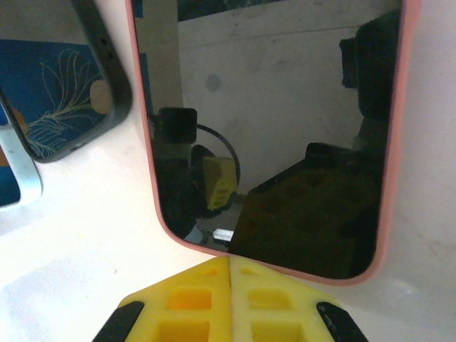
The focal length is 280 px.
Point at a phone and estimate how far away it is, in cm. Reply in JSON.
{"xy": [290, 87], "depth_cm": 7.8}
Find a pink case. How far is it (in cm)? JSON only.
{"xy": [393, 156], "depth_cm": 6.7}
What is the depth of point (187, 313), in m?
0.060
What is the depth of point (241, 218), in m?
0.090
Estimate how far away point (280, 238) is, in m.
0.083
